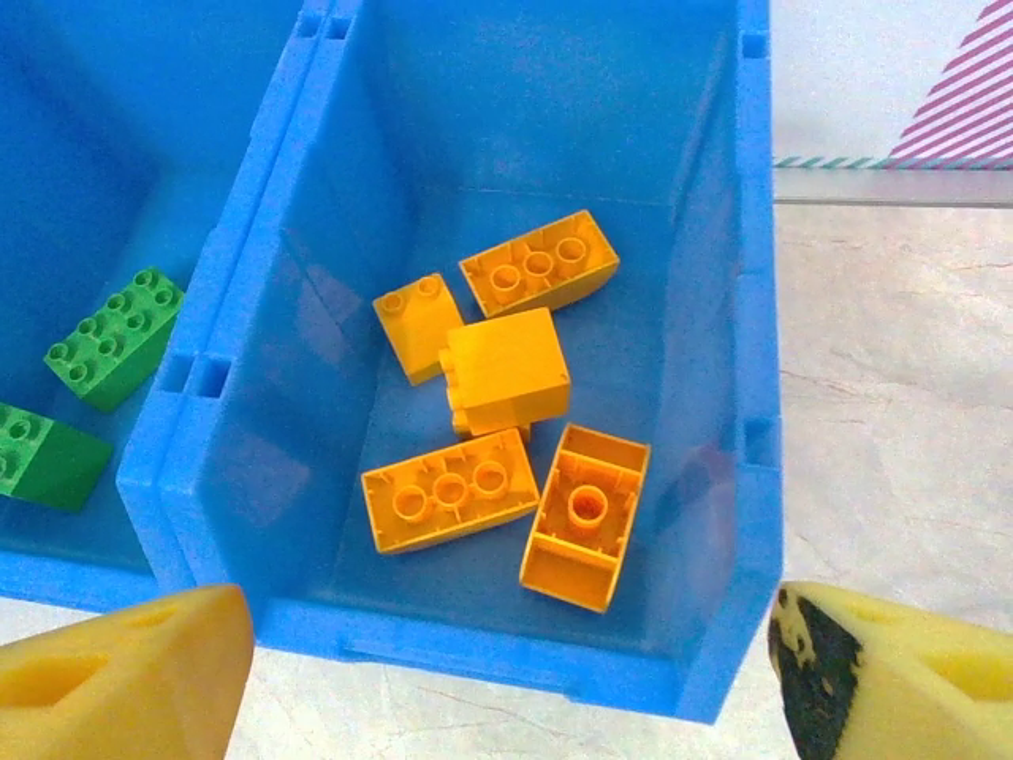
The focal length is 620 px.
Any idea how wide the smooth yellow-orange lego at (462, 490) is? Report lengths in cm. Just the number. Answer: 3.4
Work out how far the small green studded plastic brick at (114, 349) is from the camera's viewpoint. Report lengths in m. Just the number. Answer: 0.272
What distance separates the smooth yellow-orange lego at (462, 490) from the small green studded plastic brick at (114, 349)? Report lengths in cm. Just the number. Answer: 16.8
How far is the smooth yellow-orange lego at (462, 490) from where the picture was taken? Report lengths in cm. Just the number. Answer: 24.1
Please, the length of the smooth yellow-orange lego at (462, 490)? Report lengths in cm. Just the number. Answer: 6.4
